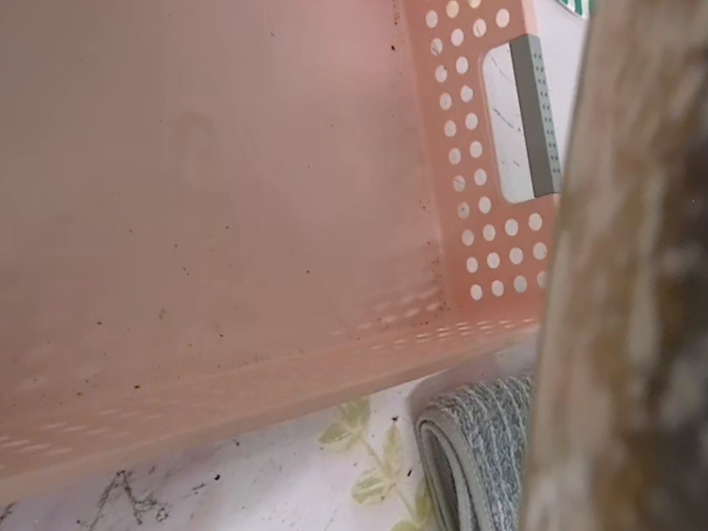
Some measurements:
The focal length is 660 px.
| the basket at (90, 128) range from camera | 29.4cm. |
| distant one of point (311, 458), point (73, 402) | Point (311, 458). |
| point (285, 443) distance from the basket at (90, 128) | 14.1cm. |
